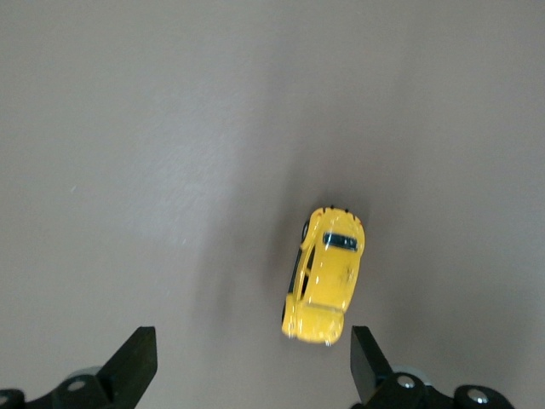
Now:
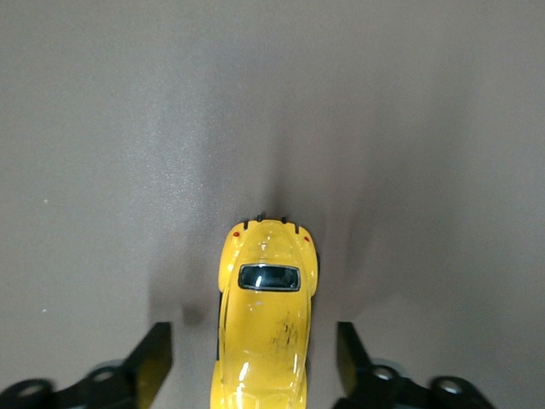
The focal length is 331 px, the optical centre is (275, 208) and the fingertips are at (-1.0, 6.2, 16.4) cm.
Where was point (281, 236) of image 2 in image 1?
[345, 219]
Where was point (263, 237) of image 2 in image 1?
[335, 218]
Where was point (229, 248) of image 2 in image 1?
[315, 221]
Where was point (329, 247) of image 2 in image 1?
[372, 230]
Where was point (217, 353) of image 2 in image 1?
[292, 279]
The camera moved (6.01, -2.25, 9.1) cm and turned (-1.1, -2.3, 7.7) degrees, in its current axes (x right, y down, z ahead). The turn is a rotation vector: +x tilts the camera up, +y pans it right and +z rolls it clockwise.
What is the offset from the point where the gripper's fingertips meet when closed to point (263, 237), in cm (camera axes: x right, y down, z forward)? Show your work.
Match in image 1: (335, 218)
Lens distortion: small
Without the rotation = (335, 218) rotated by (1.1, 2.3, -7.7) degrees = (349, 203)
Parallax in x = 349 − 263 = 86 px
Pixels from centre = 349 − 275 = 74 px
Depth = (focal length × move right − pixels from centre × move ahead) ÷ parallax = (331 × 6.01 − 74 × 9.1) ÷ 86 = (1989.31 − 673.4) ÷ 86 = 1315.91 ÷ 86 = 15.3 cm
Right of the camera = (x − centre x) × depth ÷ focal length = (263 − 275) × 15.3 ÷ 331 = -0.6 cm
Down from the camera = (y − centre y) × depth ÷ focal length = (237 − 208) × 15.3 ÷ 331 = 1.3 cm
From the fingertips = (right, down, depth) − fingertips = (-0.6, 1.3, 15.3) − (-1.0, 6.2, 16.4) = (0.4, -4.9, -1.1) cm
Between the fingers? no
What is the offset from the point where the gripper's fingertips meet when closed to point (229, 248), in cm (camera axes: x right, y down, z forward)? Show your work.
Match in image 1: (315, 221)
Lens distortion: small
Without the rotation = (315, 221) rotated by (1.1, 2.3, -7.7) degrees = (329, 208)
Parallax in x = 329 − 229 = 100 px
Pixels from centre = 329 − 275 = 54 px
Depth = (focal length × move right − pixels from centre × move ahead) ÷ parallax = (331 × 6.01 − 54 × 9.1) ÷ 100 = (1989.31 − 491.4) ÷ 100 = 1497.91 ÷ 100 = 15.0 cm
Right of the camera = (x − centre x) × depth ÷ focal length = (229 − 275) × 15.0 ÷ 331 = -2.1 cm
Down from the camera = (y − centre y) × depth ÷ focal length = (248 − 208) × 15.0 ÷ 331 = 1.8 cm
From the fingertips = (right, down, depth) − fingertips = (-2.1, 1.8, 15.0) − (-1.0, 6.2, 16.4) = (-1.1, -4.4, -1.4) cm
Between the fingers? no
